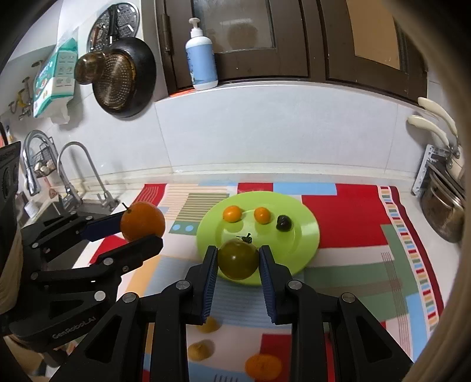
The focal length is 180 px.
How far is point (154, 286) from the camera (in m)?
0.256
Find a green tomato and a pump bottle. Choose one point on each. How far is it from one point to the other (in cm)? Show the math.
Green tomato: pixel (238, 261), depth ~ 10.5 cm
Pump bottle: pixel (202, 62), depth ~ 29.3 cm
Offset across the image ~ 34.1 cm
Depth offset = 29.3 - 10.5 = 18.8 cm
Total distance = sqrt(offset across the image**2 + depth offset**2) = sqrt(34.1**2 + 18.8**2) = 38.9 cm
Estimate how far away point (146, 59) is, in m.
0.265
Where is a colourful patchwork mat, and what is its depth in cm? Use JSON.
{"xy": [353, 220], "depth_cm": 31.9}
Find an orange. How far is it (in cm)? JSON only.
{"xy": [143, 219], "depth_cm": 12.1}
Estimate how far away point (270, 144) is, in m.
0.391
